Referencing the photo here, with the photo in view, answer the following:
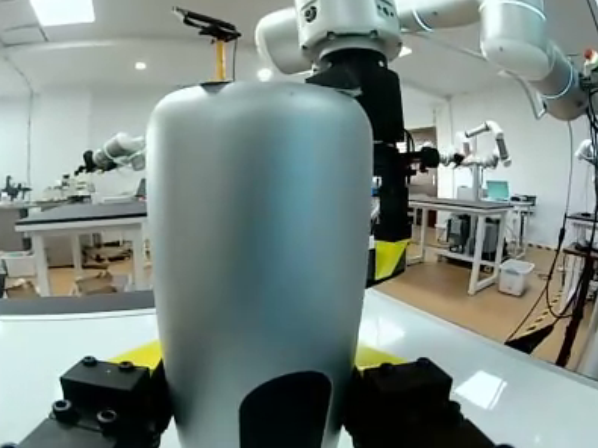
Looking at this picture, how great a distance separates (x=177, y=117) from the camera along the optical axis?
6.3cm

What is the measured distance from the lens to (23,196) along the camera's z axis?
318.2 centimetres

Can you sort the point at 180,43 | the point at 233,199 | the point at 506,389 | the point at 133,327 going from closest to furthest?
1. the point at 233,199
2. the point at 506,389
3. the point at 133,327
4. the point at 180,43

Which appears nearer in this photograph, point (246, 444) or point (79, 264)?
point (246, 444)

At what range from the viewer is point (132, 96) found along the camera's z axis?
4167 mm

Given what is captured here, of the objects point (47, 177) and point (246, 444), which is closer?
point (246, 444)

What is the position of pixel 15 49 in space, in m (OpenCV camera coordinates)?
(-3.036, -1.995, 2.065)

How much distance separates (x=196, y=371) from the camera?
0.069 metres

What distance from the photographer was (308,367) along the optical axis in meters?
0.072

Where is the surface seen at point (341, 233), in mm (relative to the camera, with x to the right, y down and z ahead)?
(10, 2, 72)

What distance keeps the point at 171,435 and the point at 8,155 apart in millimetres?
5457

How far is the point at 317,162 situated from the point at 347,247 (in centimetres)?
2.1

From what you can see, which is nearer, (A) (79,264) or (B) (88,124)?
(A) (79,264)

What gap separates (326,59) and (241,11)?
3189mm

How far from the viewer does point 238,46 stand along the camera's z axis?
138.19 inches

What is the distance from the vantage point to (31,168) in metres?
3.521

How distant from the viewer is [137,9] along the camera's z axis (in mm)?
2271

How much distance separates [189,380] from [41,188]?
526.3 centimetres

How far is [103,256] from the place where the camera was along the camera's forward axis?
338.0 centimetres

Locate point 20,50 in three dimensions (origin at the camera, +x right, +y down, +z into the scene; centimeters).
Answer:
(-297.5, -196.8, 210.1)

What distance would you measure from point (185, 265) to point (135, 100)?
5.179 meters

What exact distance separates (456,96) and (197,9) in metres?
4.800

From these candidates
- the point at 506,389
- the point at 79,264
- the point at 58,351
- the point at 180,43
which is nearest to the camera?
the point at 506,389
